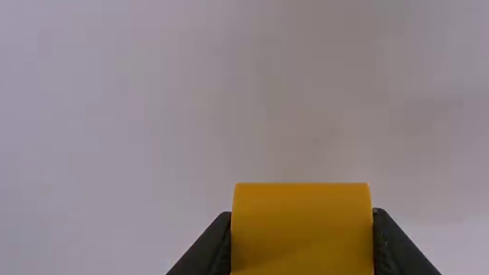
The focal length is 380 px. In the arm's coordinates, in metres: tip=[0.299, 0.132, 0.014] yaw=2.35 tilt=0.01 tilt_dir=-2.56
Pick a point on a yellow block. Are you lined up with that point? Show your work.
Yellow block: at (302, 244)
Going straight down, the gripper lands at: (300, 232)
Offset right in the image ≈ 0.000 m
Offset up in the image ≈ 0.007 m, after correcting for the viewing angle (in raw pixels, the point is below the landing spot)
Image right, in the arm's axes = (cos(yaw), sin(yaw)) = (cos(2.35), sin(2.35)) = (-0.703, 0.711)
Image up, in the arm's axes = (-sin(yaw), cos(yaw)) = (-0.711, -0.703)
Move = offset right * image right + offset up * image up = 0.000 * (-0.703, 0.711) + 0.007 * (-0.711, -0.703) = (-0.005, -0.005) m
Goal = tip + move = (0.299, 0.132) + (-0.005, -0.005) = (0.294, 0.127) m
Distance to move = sqrt((-0.005)^2 + (-0.005)^2) = 0.007 m
Lined up (within 0.02 m)? 0.007 < 0.02, so yes
